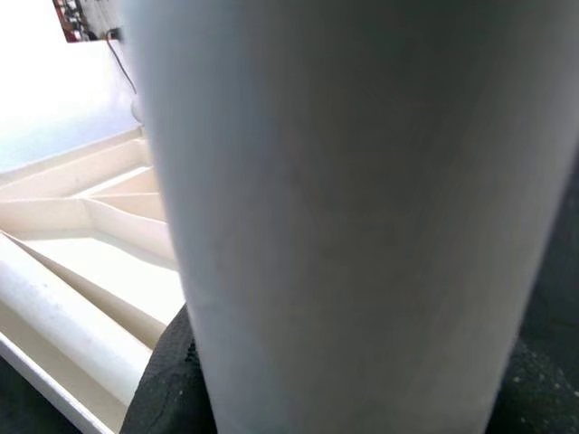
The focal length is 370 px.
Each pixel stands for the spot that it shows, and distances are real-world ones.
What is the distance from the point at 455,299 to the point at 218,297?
33mm

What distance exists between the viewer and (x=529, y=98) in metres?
0.040

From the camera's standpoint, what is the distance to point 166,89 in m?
0.045

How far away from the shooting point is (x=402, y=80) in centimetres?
3.8

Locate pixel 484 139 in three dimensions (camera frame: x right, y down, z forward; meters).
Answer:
(0.022, -0.008, 0.040)

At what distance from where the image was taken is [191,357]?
64 mm

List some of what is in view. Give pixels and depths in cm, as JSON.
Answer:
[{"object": "leg", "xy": [344, 217], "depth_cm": 4.3}]

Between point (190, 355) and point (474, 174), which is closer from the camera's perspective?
point (474, 174)

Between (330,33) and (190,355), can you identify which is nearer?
(330,33)

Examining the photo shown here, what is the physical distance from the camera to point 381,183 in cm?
4.1

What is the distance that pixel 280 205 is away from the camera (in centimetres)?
4.4

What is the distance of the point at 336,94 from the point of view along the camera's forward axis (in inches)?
1.52

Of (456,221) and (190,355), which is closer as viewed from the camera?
(456,221)

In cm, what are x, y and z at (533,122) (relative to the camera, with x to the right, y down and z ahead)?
(2.8, -1.0, 4.2)

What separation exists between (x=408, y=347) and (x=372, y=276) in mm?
13

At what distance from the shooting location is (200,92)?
0.140ft
